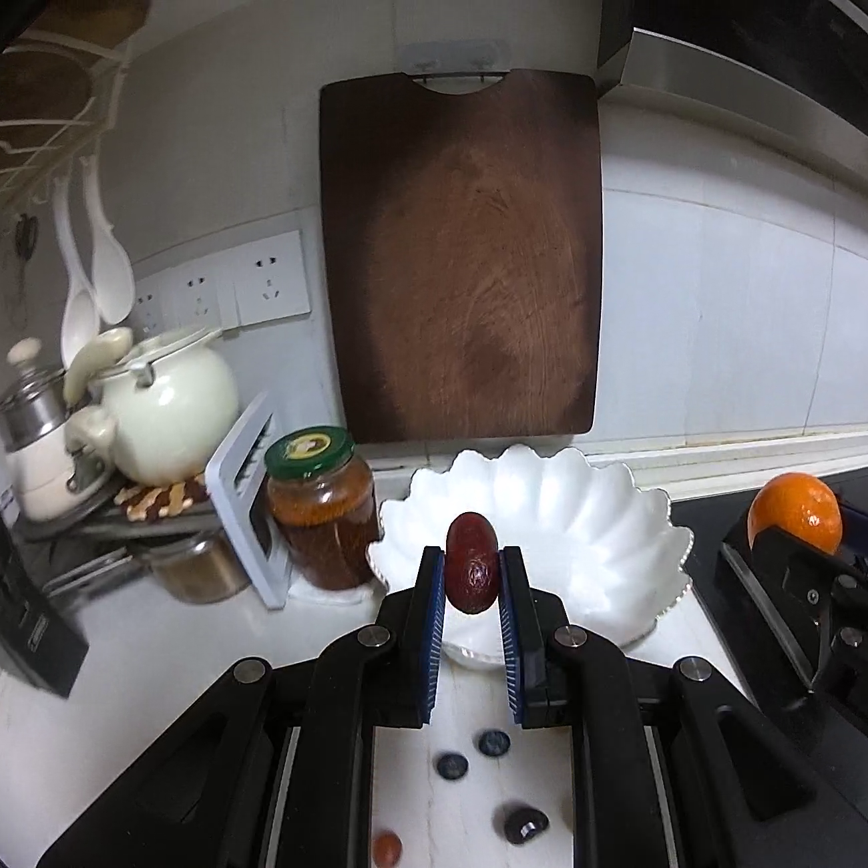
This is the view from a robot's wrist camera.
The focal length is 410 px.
[request] Does the photo show a teapot? Reply YES or NO.
[reply] YES
[request] Give the pixel coordinates of a brown cutting board.
[reply] x=463, y=268
[request] Where in the image do you see a white scalloped bowl, and how far from the camera (in centimetres)?
[reply] x=603, y=528, 42 cm
